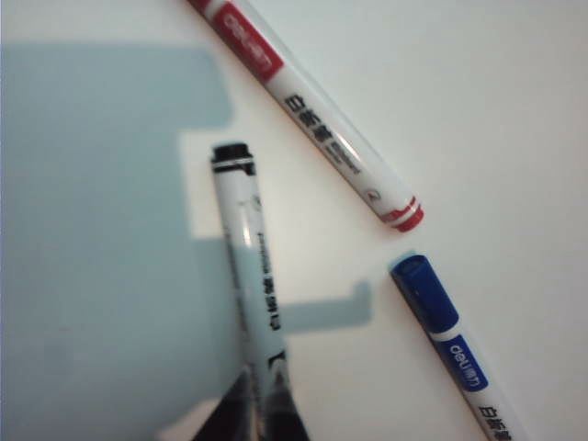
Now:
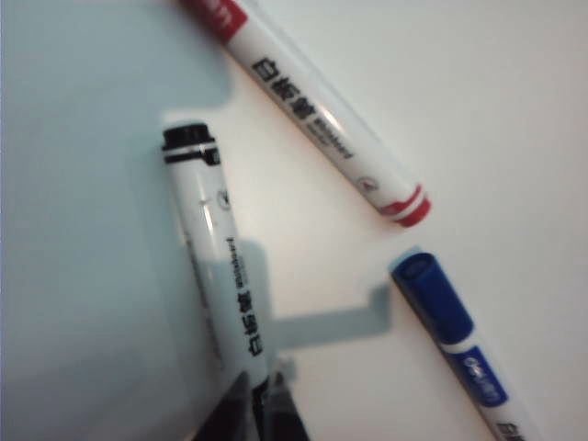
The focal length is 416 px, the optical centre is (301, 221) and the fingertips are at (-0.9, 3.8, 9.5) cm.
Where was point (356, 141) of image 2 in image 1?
[363, 160]
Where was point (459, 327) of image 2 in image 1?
[446, 318]
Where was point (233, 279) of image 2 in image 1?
[261, 267]
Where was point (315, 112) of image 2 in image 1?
[332, 137]
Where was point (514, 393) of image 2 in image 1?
[493, 379]
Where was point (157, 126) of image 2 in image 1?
[206, 143]
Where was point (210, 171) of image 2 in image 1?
[248, 180]
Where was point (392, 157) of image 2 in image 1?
[392, 173]
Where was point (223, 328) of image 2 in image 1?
[251, 306]
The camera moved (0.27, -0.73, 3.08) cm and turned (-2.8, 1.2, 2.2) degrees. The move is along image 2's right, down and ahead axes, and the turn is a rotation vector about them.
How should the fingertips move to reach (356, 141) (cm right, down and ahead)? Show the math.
Match in image 1: (363, 160)
Lens distortion: small
Without the rotation = (363, 160) rotated by (2.8, -1.2, -2.2) degrees = (352, 137)
Shift in x = 352 − 356 = -4 px, too small to triangulate
Estimated depth ≈ 12.7 cm
Right of the camera = (x − centre x) × depth / focal length = (356 − 301) × 12.7 / 416 = 1.7 cm
Down from the camera = (y − centre y) × depth / focal length = (141 − 221) × 12.7 / 416 = -2.4 cm
From the fingertips = (right, down, depth) − fingertips = (1.7, -2.4, 12.7) − (-0.9, 3.8, 9.5) = (2.6, -6.2, 3.2) cm
Would closing now pinch that exact spot? no
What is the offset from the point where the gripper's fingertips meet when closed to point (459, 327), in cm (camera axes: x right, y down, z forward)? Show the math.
Match in image 1: (446, 318)
Lens distortion: small
Without the rotation = (446, 318) rotated by (2.8, -1.2, -2.2) degrees = (438, 291)
Shift in y = 291 − 327 = -36 px
Pixels from centre = 291 − 221 = 70 px
Depth = (focal length × move down − pixels from centre × move ahead) / shift = (416 × (-0.73) − 70 × 3.08) / (-36) = (-303.68 − 215.6) / (-36) = -519.28 / (-36) = 14.4 cm
Right of the camera = (x − centre x) × depth / focal length = (459 − 301) × 14.4 / 416 = 5.5 cm
Down from the camera = (y − centre y) × depth / focal length = (327 − 221) × 14.4 / 416 = 3.7 cm
From the fingertips = (right, down, depth) − fingertips = (5.5, 3.7, 14.4) − (-0.9, 3.8, 9.5) = (6.4, -0.1, 4.9) cm
Would closing now pinch that exact spot? no
